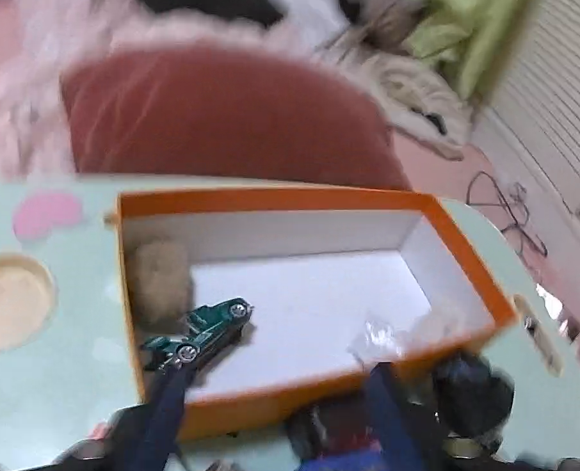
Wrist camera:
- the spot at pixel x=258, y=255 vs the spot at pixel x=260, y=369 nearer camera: the spot at pixel x=260, y=369
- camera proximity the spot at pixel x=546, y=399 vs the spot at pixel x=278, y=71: the spot at pixel x=546, y=399
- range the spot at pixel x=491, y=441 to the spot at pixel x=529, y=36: 103.2 centimeters
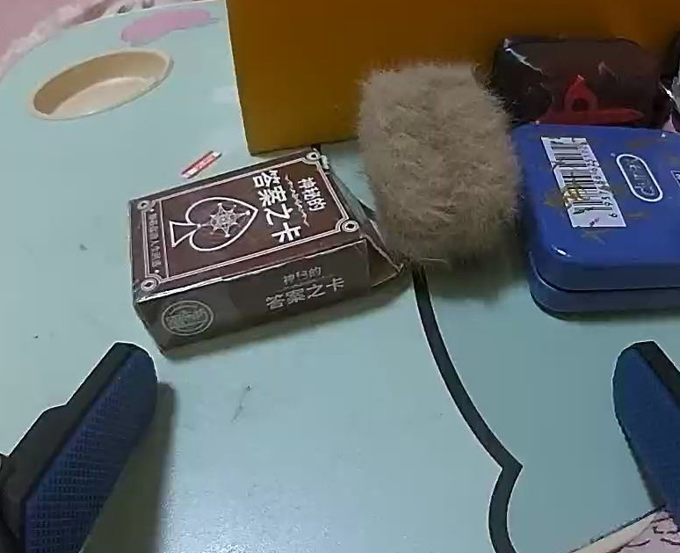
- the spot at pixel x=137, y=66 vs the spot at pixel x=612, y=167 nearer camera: the spot at pixel x=612, y=167
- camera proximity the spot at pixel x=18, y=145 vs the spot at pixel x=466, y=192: the spot at pixel x=466, y=192
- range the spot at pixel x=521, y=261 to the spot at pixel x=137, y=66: 22.6 centimeters
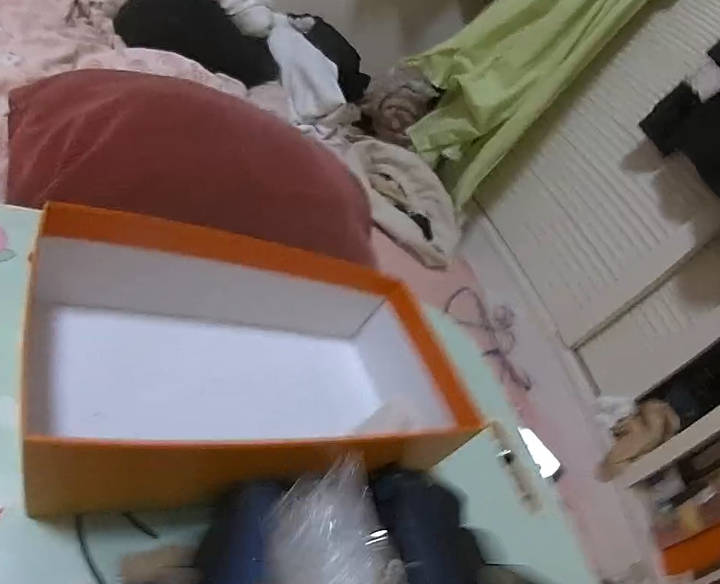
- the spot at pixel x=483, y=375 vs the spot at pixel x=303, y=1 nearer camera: the spot at pixel x=483, y=375
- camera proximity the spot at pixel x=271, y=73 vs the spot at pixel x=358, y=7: the spot at pixel x=271, y=73
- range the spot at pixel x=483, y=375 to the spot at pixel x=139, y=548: 36.0 centimeters
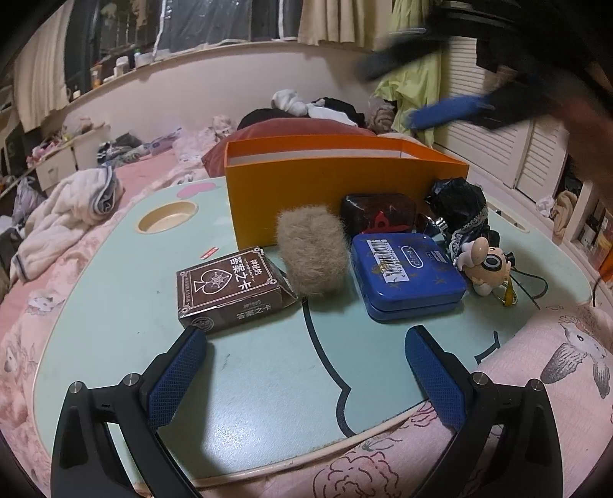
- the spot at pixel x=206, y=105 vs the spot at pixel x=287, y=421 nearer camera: the spot at pixel x=287, y=421
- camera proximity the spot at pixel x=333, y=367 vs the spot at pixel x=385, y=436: the spot at pixel x=385, y=436
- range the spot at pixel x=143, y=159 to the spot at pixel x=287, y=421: 139.9 centimeters
